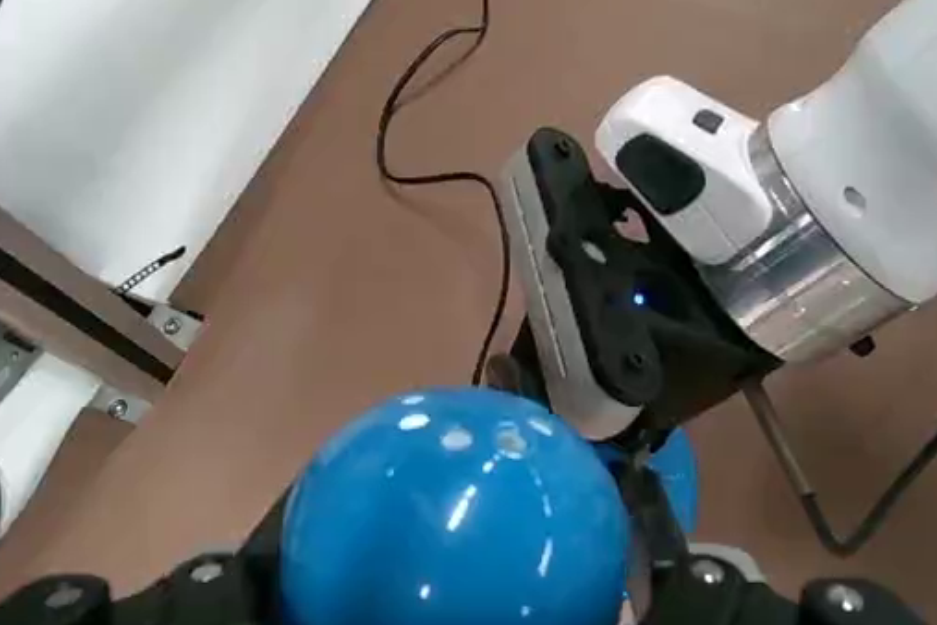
Q1. Range to the lampshade at (455, 539) in inches? Digits only.
A1. 4.3

